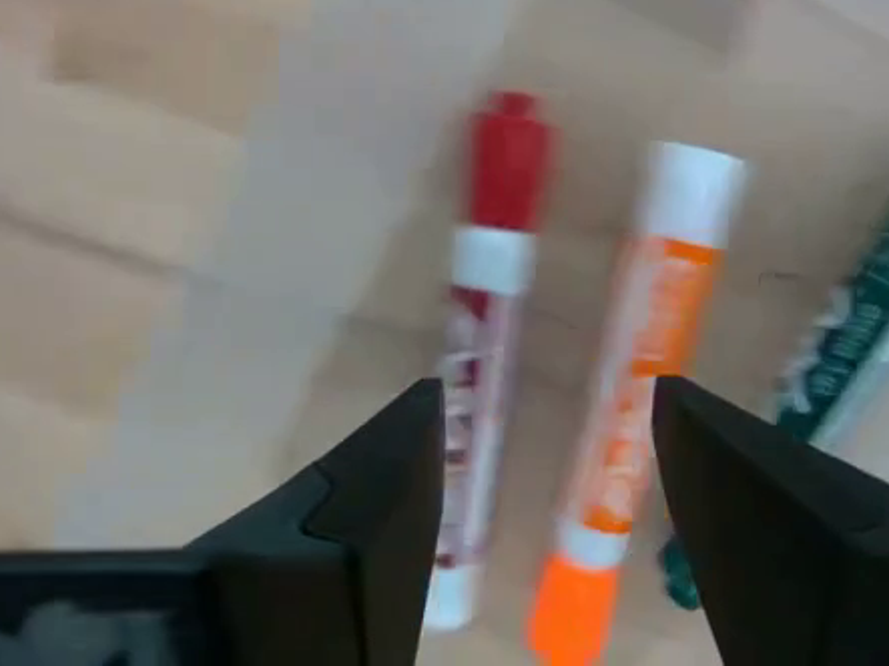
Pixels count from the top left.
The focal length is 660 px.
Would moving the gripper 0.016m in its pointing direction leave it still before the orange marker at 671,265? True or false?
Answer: True
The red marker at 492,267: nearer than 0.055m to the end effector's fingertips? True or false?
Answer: True
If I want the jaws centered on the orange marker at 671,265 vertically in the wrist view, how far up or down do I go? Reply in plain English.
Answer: Relative to where the jaws point in the wrist view, the orange marker at 671,265 is 0.015m up.
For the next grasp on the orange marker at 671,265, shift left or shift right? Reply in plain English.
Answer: To line up with the orange marker at 671,265, the gripper must shift right.
